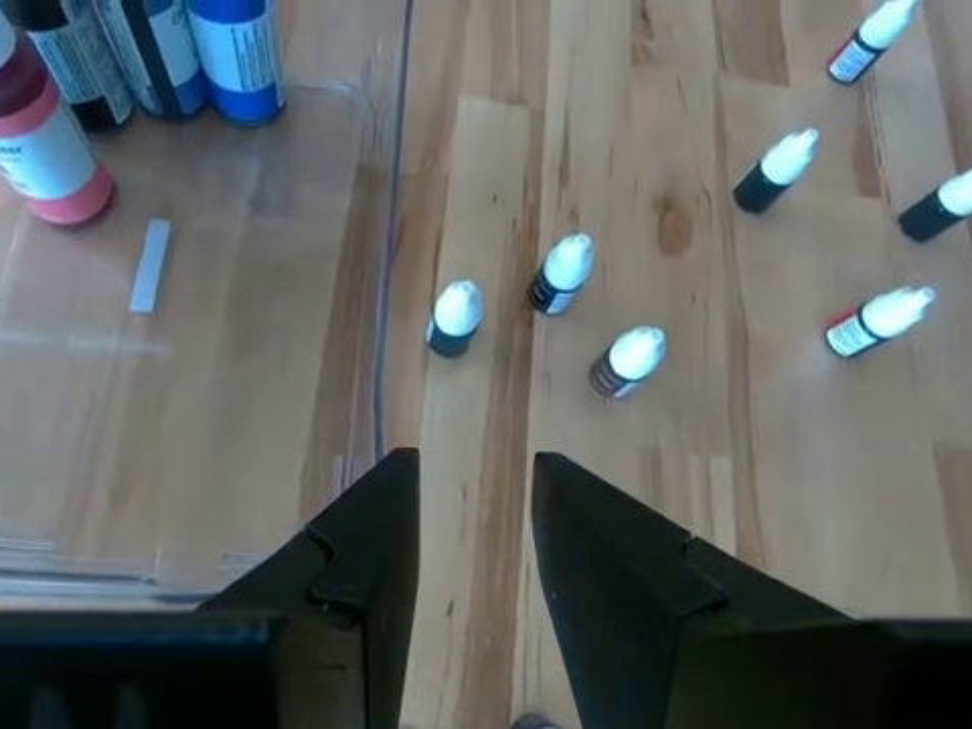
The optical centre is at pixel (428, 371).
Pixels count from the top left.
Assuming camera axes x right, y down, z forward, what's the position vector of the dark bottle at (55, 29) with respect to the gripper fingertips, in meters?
(-0.155, -0.152, 0.143)

